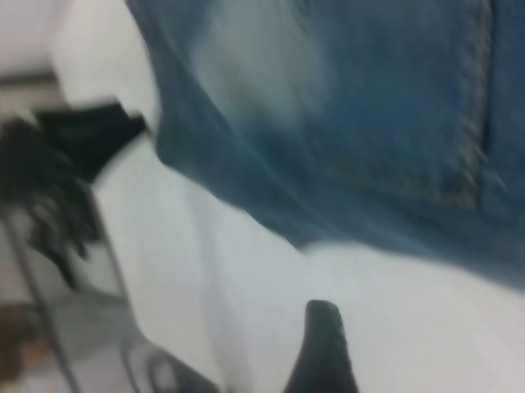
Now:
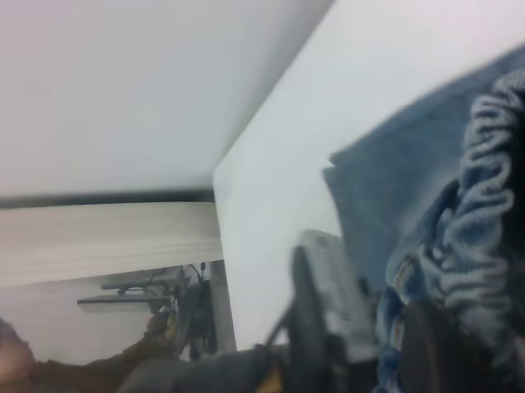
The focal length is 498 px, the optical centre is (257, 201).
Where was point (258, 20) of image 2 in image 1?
out of view
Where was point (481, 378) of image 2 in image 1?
on the gripper
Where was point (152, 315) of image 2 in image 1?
[28, 219]
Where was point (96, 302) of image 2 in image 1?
out of view
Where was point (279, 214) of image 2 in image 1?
[117, 75]
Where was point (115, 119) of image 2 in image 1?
out of view
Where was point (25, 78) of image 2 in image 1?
out of view
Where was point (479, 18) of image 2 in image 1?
out of view
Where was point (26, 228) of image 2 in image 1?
out of view
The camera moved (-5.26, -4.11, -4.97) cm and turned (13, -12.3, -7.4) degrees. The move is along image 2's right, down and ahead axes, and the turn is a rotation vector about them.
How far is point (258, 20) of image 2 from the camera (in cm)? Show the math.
Match in image 1: out of view, so can't triangulate
Depth by eye ≈ 55.6 cm
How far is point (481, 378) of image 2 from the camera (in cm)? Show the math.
Match in image 1: it moves with the camera, so can't triangulate
Depth by eye ≈ 11.5 cm
